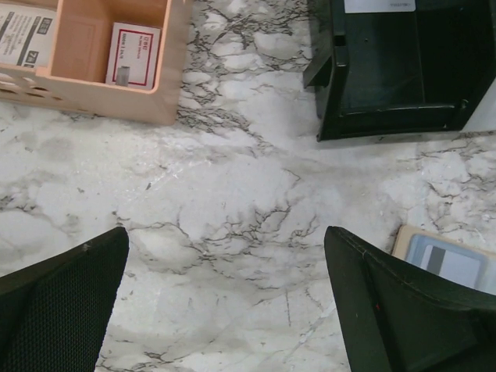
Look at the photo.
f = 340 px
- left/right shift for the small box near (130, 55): left 0.080 m
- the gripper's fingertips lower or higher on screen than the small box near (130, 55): lower
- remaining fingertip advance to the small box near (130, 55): 0.174 m
